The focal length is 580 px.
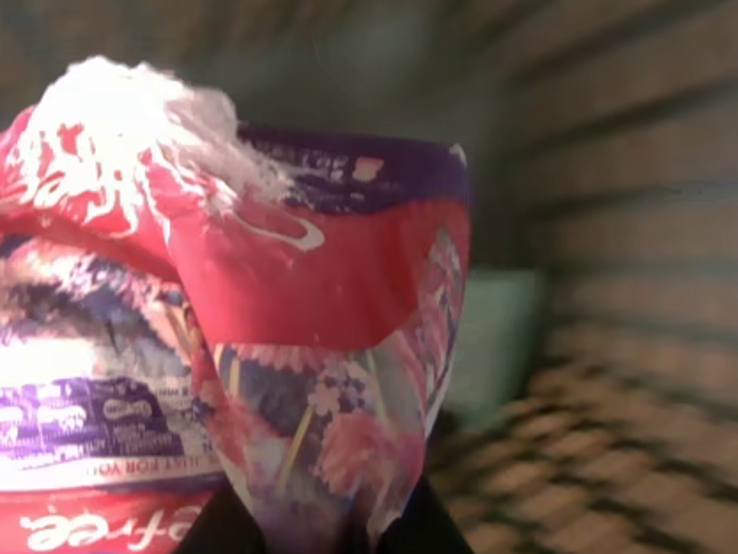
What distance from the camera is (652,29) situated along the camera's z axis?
0.237 metres

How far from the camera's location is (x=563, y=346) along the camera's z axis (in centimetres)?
34.8

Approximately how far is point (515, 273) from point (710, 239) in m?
0.119

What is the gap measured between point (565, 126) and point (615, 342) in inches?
4.63

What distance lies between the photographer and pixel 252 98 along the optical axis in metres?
0.316

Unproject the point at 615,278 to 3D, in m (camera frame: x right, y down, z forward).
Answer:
(0.124, 0.001, 0.306)

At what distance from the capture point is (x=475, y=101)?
0.338 meters

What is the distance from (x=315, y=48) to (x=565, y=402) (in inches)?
9.42

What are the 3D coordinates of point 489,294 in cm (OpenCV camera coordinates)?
(7.2, 1.1, 35.8)

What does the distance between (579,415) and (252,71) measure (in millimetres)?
253

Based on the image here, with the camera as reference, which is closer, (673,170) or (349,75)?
(673,170)

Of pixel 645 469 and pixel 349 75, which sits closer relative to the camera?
pixel 645 469

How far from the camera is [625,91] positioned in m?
0.258

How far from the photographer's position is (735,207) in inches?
9.49

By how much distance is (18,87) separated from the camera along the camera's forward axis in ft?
0.711

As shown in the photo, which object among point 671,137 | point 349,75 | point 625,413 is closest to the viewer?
point 671,137

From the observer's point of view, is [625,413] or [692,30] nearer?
[692,30]

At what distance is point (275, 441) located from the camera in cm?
7.0

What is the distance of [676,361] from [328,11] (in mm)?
240

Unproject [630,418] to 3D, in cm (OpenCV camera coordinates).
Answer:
(12.7, 6.9, 29.4)

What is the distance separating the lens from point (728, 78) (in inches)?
8.74

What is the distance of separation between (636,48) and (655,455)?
17.8 cm

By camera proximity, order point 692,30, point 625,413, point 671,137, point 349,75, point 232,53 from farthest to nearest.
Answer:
1. point 349,75
2. point 625,413
3. point 232,53
4. point 671,137
5. point 692,30
